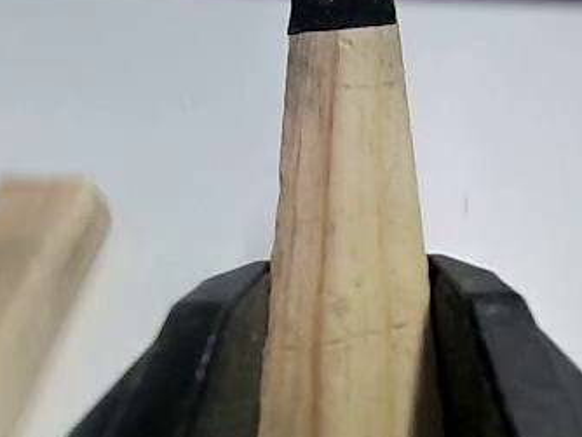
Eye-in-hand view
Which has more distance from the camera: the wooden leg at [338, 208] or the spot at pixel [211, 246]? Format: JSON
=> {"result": "spot at pixel [211, 246]"}
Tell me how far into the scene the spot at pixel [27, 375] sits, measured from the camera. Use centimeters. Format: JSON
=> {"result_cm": 15.0}
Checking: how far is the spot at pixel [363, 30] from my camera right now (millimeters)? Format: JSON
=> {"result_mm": 123}
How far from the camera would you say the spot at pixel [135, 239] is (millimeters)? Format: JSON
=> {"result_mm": 189}
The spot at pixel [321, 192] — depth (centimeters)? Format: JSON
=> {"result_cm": 9.9}
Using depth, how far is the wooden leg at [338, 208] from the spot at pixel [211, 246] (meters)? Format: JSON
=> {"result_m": 0.093}
